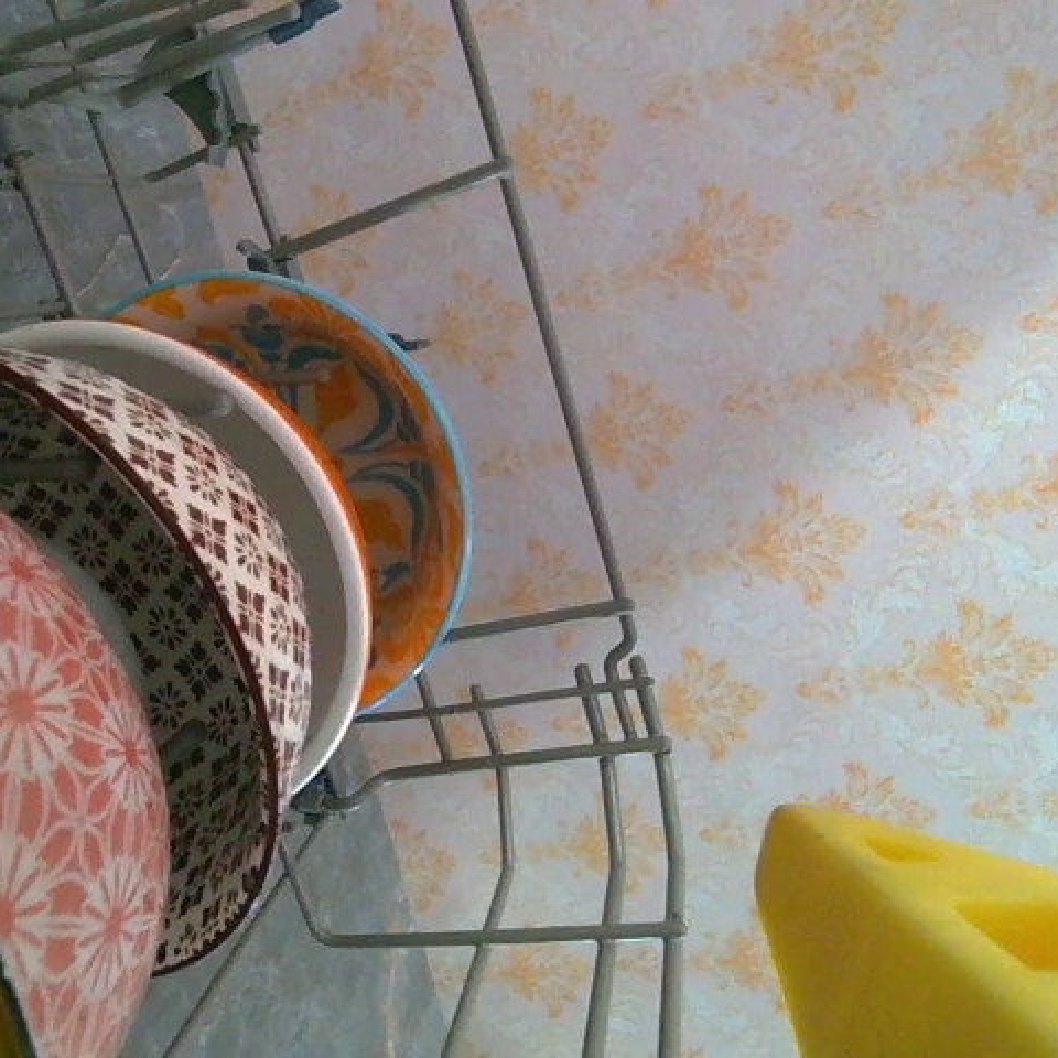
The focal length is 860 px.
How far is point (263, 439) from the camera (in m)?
0.175
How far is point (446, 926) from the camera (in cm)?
52.6
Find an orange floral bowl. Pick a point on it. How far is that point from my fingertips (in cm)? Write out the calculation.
Where the fingertips would meet: pixel (413, 845), depth ≈ 9.3 cm
Orange floral bowl: pixel (340, 373), depth ≈ 21.3 cm
Forward = object depth - fingertip depth = 21.3 - 9.3 = 12.0 cm
Right of the fingertips ≈ -1.8 cm
Down from the fingertips ≈ -7.2 cm
Total distance = sqrt(forward^2 + right^2 + down^2) = sqrt(12.0^2 + (-1.8)^2 + (-7.2)^2) = 14.1 cm
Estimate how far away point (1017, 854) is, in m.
0.398
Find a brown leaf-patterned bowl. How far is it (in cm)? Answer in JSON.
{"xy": [144, 483], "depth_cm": 12.2}
